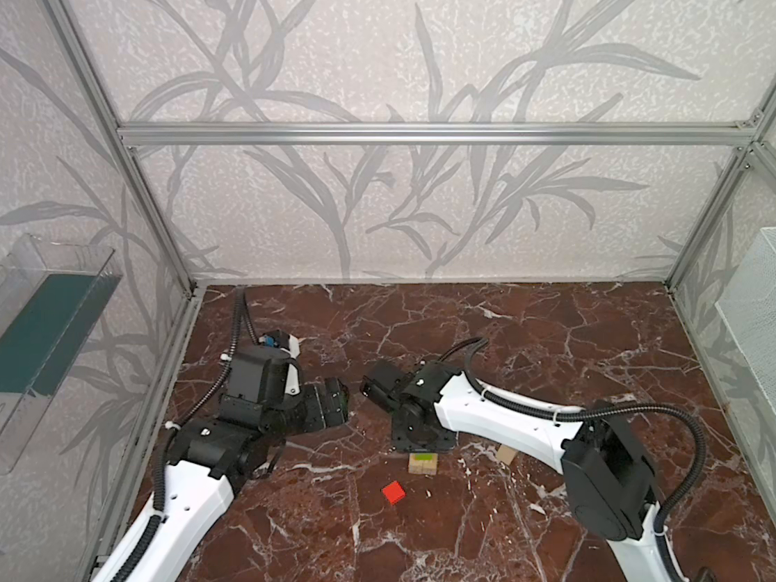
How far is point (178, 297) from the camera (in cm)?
126.1
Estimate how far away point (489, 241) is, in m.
1.201
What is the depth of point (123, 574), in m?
0.429
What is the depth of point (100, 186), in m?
0.951
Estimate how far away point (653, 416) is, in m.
1.012
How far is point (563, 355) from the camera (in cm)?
110.6
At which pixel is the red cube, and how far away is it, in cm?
(393, 491), 90.3 cm
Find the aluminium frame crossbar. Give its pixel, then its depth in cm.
(130, 134), 95.5 cm
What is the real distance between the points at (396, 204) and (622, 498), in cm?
77.9
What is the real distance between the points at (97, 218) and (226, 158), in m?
0.263
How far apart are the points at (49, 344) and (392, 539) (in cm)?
58.0
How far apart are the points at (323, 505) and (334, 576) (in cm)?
12.1
